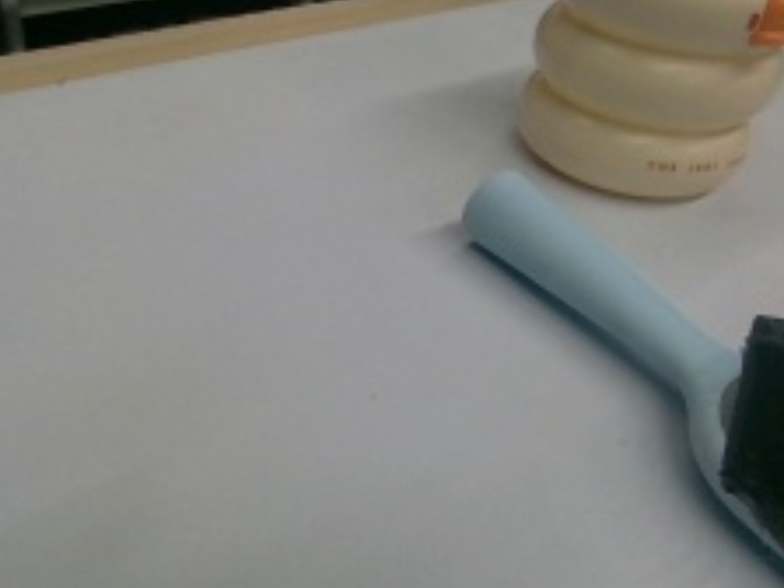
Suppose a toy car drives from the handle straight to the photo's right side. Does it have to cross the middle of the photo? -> no
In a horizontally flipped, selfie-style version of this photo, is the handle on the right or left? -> left
